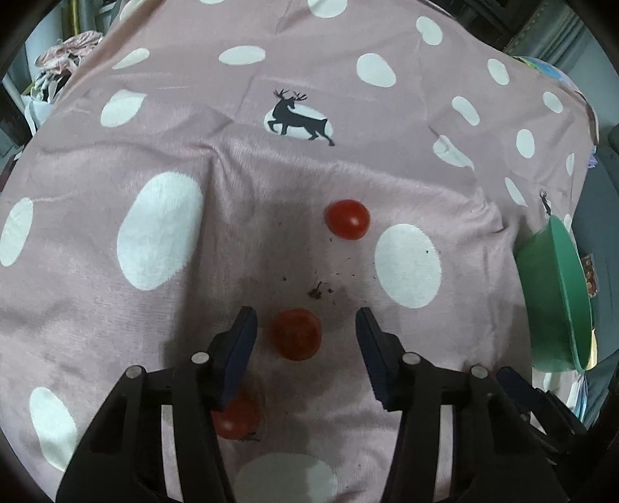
**Question:** Tell me if the spot at (282, 86) is farther away than the spot at (259, 241). Write 1 for yes and 0 for no.
**Answer:** 1

**Question:** Tell me how far into the scene the spot at (391, 219) sits, measured from the camera. (in m) Answer in a sentence.
**Answer:** From where the picture was taken, the spot at (391, 219) is about 0.185 m away.

**Question:** The spot at (185, 159) further away than the spot at (283, 76)? Write 1 for yes and 0 for no.
**Answer:** 0

**Question:** What's the distance between the spot at (391, 219) and the spot at (259, 241) in m? Answer in a sentence.
**Answer:** The distance from the spot at (391, 219) to the spot at (259, 241) is 0.107 m.

**Question:** Give the depth of the spot at (460, 381) relative to the camera. (in m) Answer in a sentence.
**Answer:** In this image, the depth of the spot at (460, 381) is roughly 0.064 m.

**Question:** Distance of the spot at (313, 198) from the lens in m? Answer in a sentence.
**Answer:** In camera coordinates, the spot at (313, 198) has a depth of 0.163 m.

